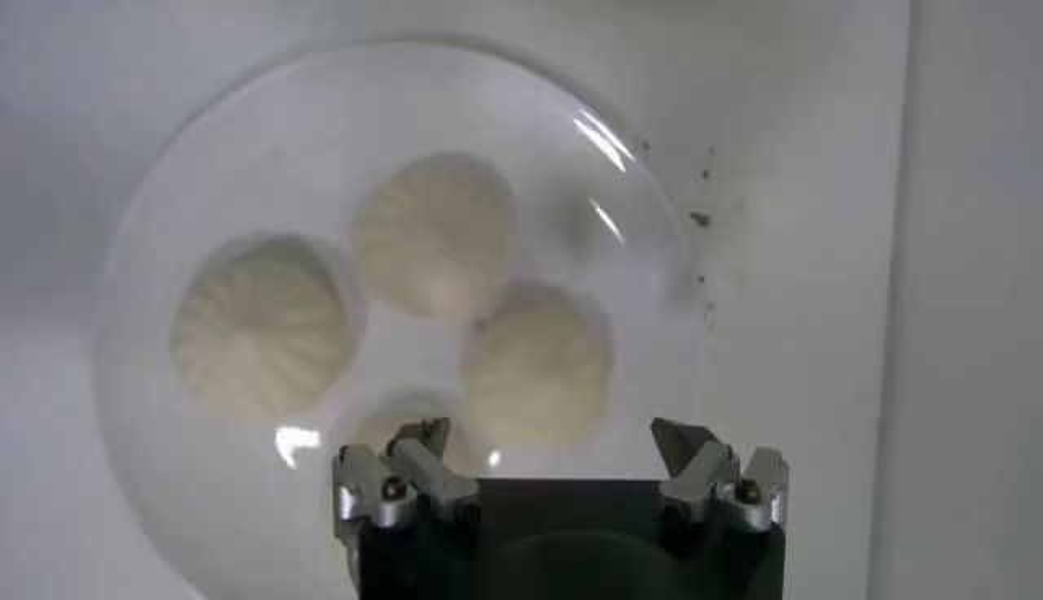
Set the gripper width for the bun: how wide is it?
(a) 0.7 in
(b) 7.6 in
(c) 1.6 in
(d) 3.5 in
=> d
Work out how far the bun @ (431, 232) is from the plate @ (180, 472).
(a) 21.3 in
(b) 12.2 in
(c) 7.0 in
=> c
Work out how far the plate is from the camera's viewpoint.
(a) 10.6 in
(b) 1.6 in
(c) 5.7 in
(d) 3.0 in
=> a
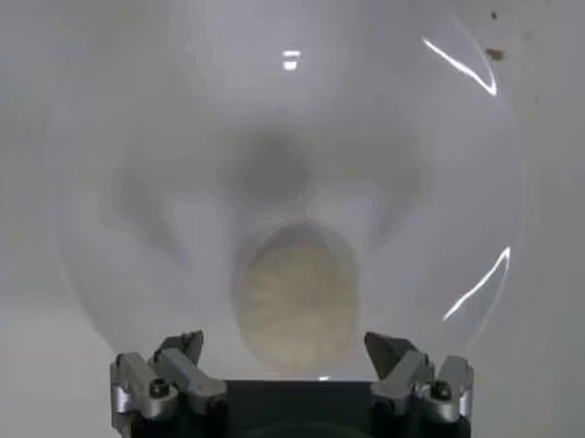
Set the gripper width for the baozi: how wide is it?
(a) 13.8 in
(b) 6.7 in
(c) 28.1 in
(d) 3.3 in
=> d
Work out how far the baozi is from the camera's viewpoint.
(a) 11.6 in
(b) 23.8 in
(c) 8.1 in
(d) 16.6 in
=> a
